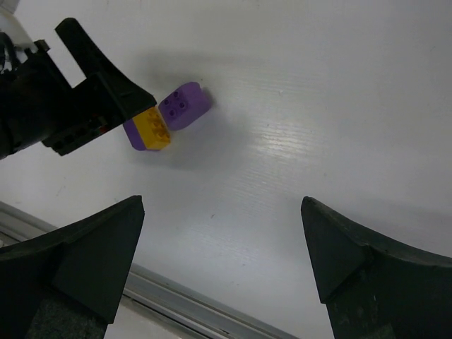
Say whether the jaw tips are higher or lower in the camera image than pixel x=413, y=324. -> Higher.
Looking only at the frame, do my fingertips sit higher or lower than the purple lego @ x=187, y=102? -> Lower.
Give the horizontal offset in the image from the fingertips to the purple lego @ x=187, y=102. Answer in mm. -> Left 49 millimeters.
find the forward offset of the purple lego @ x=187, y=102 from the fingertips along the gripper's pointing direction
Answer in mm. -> Roughly 189 millimeters.
